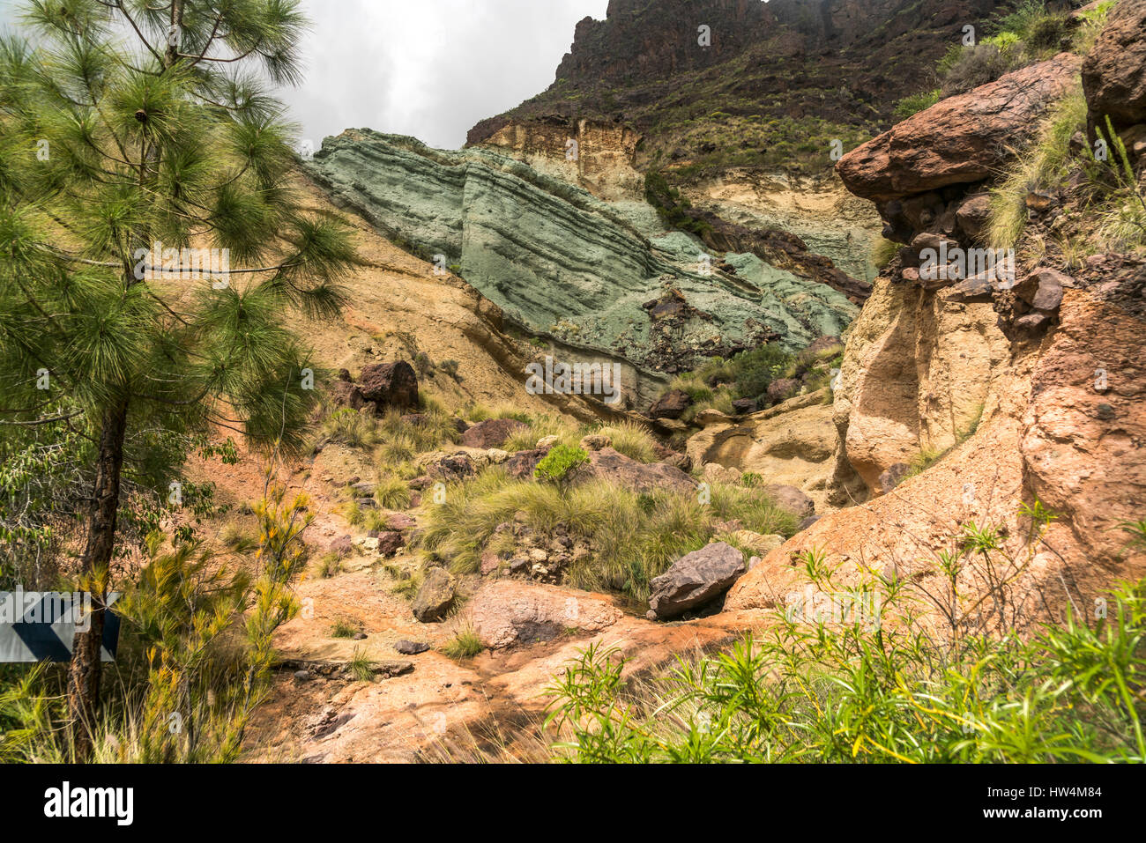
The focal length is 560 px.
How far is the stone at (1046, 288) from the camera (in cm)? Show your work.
Opposite edges: (1014, 285), (1058, 311)
Physical size ≈ 28.9 cm
Apparent size = √((1058 - 1014)² + (311 - 285)²) = 51 px
Depth = focal length × physical size / apparent size = 560 × 28.9 / 51 = 317.3 cm
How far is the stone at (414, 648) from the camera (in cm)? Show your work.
Opposite edges: (394, 645), (429, 649)
Physical size ≈ 31.5 cm
Apparent size = √((429 - 394)² + (649 - 645)²) = 35 px
Depth = focal length × physical size / apparent size = 560 × 31.5 / 35 = 504.0 cm
